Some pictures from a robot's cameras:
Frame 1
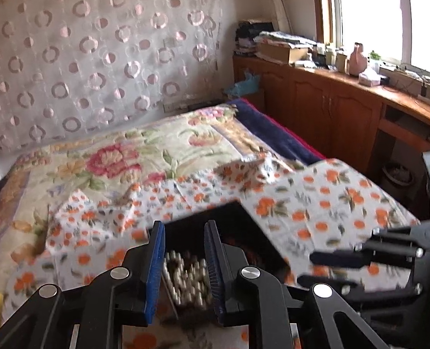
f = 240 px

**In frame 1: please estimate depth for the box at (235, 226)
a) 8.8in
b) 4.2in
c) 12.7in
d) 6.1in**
c

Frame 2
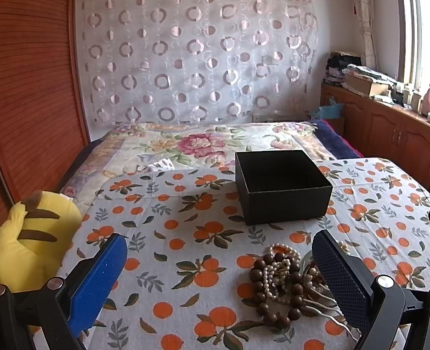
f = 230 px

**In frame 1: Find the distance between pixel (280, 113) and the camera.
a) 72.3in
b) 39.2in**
a

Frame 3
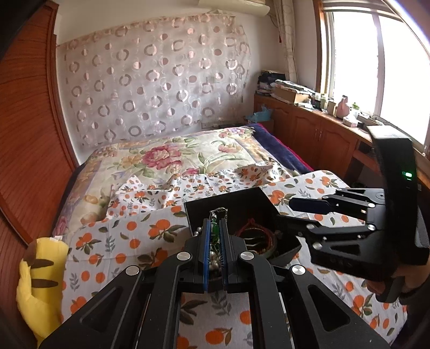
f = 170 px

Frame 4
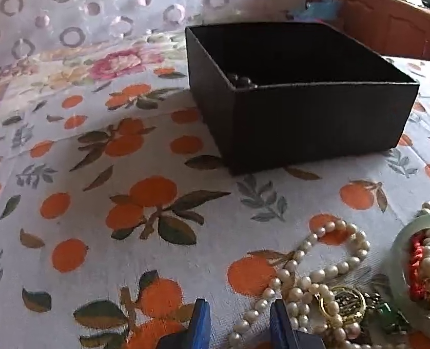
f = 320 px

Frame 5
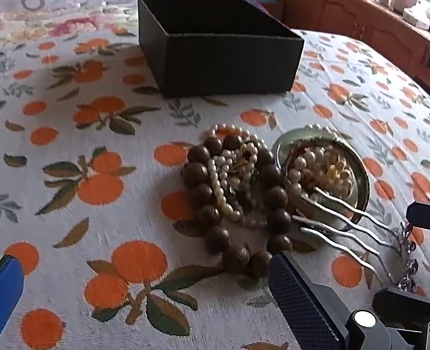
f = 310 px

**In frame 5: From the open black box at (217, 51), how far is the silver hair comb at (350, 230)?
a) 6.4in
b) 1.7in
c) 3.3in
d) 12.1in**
a

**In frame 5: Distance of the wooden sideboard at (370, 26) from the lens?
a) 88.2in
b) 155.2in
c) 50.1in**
c

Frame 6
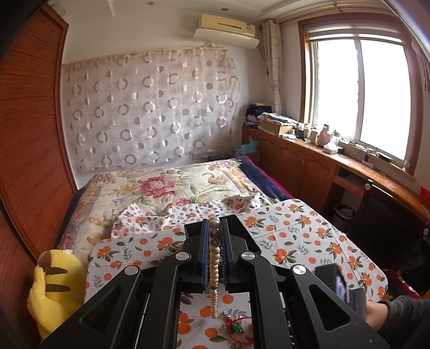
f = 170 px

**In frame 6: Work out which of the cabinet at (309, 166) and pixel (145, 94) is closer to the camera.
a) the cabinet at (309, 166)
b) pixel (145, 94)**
a

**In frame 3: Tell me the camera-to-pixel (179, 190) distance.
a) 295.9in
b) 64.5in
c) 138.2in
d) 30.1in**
d

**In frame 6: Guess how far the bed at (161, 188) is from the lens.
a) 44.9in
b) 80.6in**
a

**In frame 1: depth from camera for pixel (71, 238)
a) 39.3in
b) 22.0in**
b

